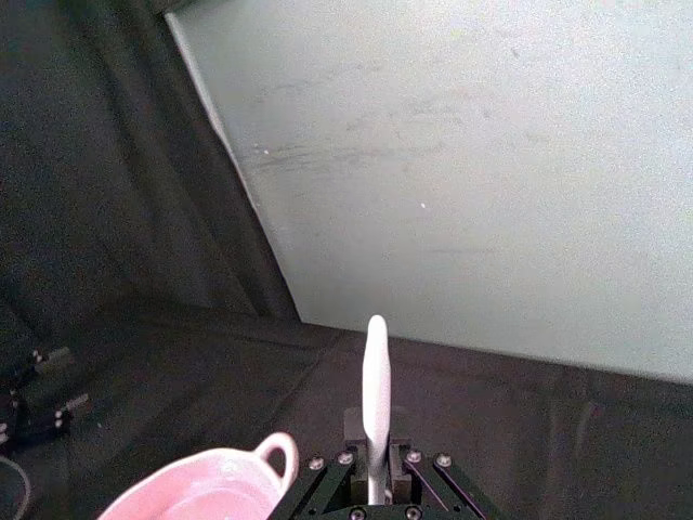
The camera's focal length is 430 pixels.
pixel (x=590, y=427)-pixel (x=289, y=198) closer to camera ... Pixel (x=590, y=427).
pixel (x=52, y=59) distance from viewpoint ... 74 cm.
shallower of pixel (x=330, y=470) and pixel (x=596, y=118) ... Pixel (x=330, y=470).
